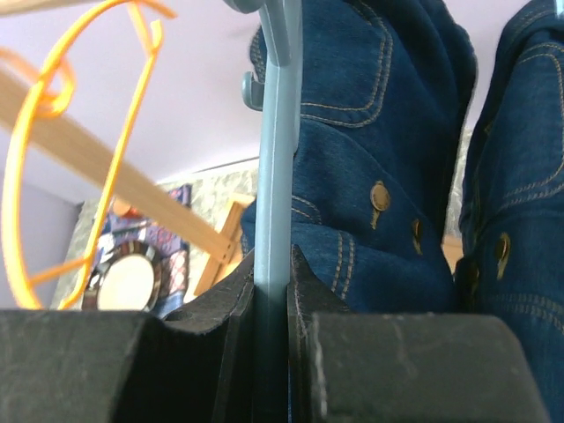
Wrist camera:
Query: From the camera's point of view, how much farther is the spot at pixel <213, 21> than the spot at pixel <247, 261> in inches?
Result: 15.2 inches.
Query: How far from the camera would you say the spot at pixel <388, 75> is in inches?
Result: 9.0 inches.
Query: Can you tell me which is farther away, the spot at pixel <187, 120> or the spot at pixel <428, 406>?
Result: The spot at pixel <187, 120>.
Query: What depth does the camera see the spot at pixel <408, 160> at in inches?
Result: 9.8 inches.
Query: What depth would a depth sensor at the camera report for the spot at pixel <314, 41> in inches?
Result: 8.5 inches.
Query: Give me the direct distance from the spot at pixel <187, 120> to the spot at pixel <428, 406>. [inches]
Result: 29.1 inches.
